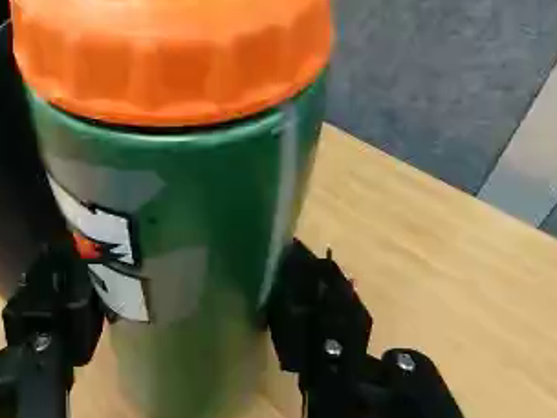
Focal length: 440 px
Q: is the surface at 198,281 behind the surface at 387,169 depth-wise
True or false?
A: false
Q: in the picture how much farther away the surface at 415,211 is than the surface at 471,358
A: The surface at 415,211 is farther by 60 millimetres.
Q: Can you tell how far the surface at 433,142 is from the camera?
A: The camera is 370 millimetres from the surface at 433,142.
Q: Estimate the distance from the camera to the surface at 512,299.
A: It's 293 millimetres away.
Q: Would the surface at 251,409 be more than 400 millimetres from the camera in this shot? True or false?
A: false
Q: Please estimate how far the surface at 198,281 lies from the surface at 512,299.
A: approx 239 millimetres
